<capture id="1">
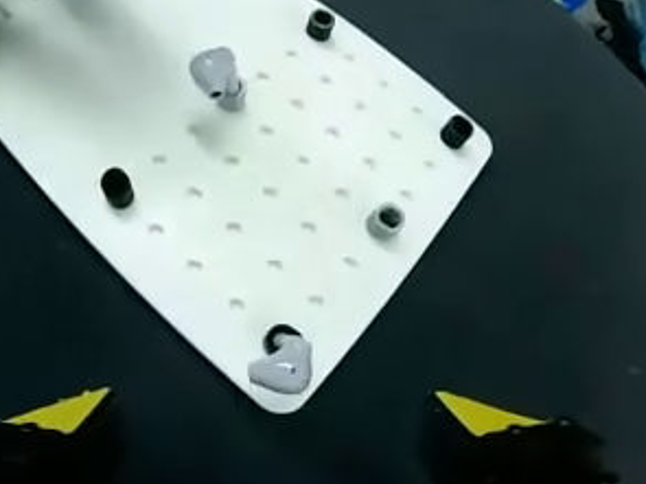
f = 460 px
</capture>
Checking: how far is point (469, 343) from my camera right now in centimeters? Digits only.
18.3
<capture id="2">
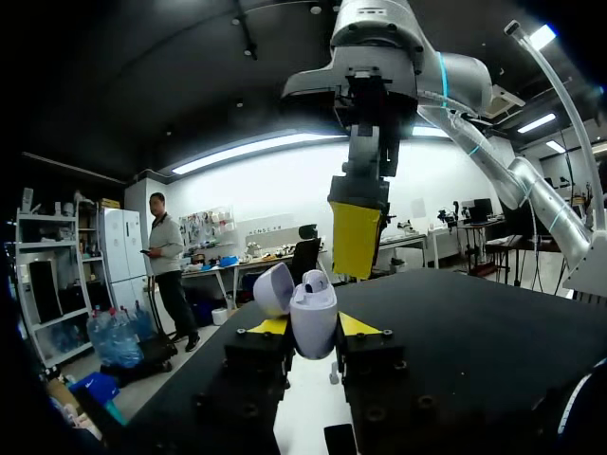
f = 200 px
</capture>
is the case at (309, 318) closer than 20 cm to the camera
Yes.
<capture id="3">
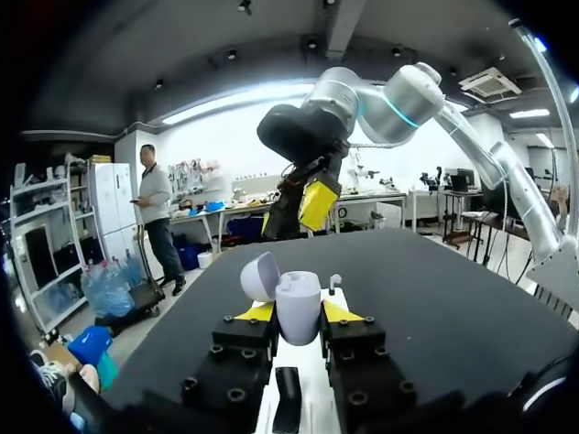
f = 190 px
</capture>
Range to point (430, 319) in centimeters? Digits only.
19.6
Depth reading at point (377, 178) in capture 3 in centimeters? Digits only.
256.9
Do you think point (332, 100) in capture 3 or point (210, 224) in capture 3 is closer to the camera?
point (332, 100) in capture 3
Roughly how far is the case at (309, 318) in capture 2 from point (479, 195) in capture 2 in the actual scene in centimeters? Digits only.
475.1
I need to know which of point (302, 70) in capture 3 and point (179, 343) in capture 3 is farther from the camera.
point (302, 70) in capture 3
